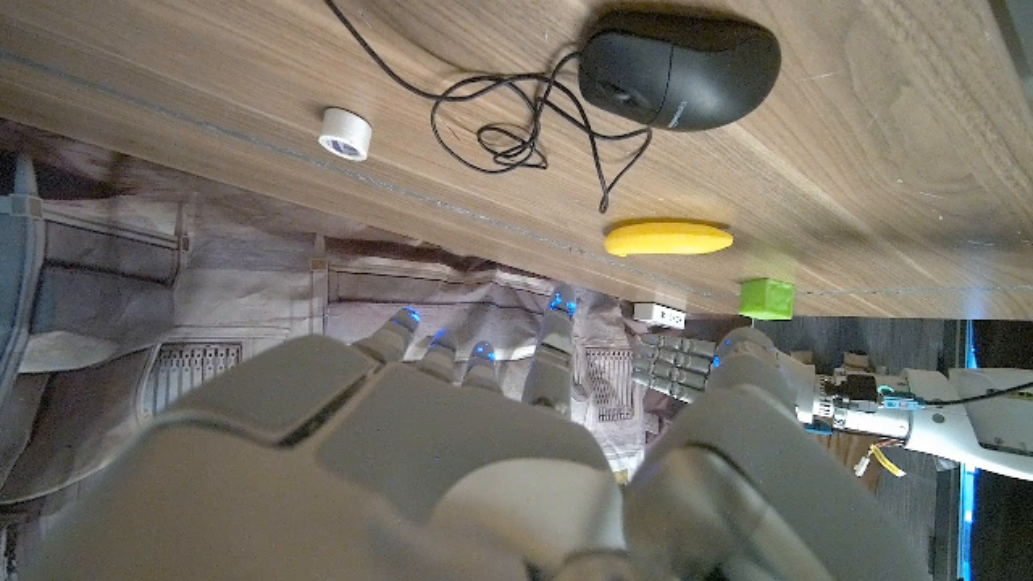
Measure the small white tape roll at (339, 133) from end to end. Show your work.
Real size: about 4.4 cm
Edge pixels: (341, 157), (350, 111)
Apparent size = sqrt((350 - 341)^2 + (157 - 111)^2) = 47 px
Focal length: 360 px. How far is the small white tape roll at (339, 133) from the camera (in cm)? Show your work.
Depth = focal length * real size / apparent size = 360 * 4.4 / 47 = 33.7 cm
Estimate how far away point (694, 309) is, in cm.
100.2
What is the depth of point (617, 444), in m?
0.970
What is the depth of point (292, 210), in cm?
63.8
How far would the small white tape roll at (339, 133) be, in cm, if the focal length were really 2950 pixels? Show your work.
Depth = focal length * real size / apparent size = 2950 * 4.4 / 47 = 276.2 cm
